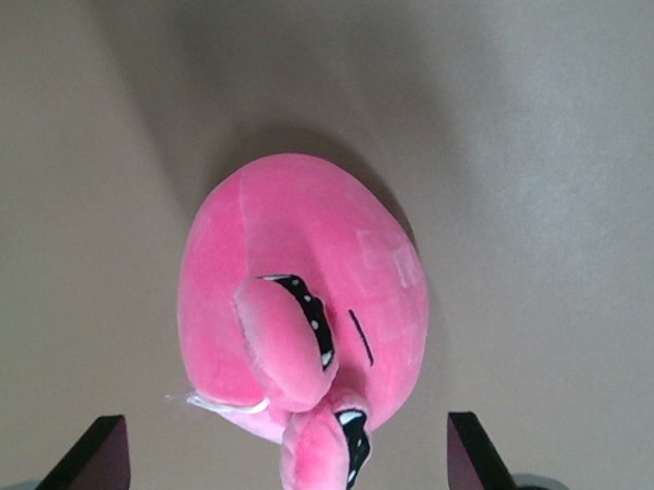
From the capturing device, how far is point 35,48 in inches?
16.39

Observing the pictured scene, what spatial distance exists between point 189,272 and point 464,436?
220 mm

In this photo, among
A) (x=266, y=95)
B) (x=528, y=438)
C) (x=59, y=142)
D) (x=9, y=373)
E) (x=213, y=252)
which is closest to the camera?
(x=213, y=252)

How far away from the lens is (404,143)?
368mm

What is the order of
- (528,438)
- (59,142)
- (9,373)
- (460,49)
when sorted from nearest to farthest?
(460,49)
(528,438)
(59,142)
(9,373)

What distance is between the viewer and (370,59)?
1.174ft

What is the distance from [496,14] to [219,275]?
9.13 inches

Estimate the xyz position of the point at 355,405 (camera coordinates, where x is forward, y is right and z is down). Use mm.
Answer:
(258, 13, 75)

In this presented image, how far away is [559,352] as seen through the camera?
0.383m

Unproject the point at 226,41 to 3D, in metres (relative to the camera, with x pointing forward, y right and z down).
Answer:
(0.378, -0.071, -0.144)

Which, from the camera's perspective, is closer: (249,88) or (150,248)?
(249,88)

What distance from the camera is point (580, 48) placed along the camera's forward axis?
12.82 inches

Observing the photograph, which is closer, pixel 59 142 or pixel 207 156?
pixel 207 156

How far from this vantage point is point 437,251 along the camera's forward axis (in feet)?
1.260

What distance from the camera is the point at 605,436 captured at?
15.43 inches

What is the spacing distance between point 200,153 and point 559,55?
0.839 ft

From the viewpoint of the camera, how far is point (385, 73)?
0.358 metres

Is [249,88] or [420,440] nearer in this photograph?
[249,88]

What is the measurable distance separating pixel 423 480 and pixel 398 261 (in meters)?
0.222

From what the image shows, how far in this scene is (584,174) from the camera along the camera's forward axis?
1.133ft

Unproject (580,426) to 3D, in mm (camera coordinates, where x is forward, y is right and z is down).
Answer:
(394, 183, 131)

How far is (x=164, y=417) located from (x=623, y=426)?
37.1 centimetres

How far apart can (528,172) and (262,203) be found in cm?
17.7
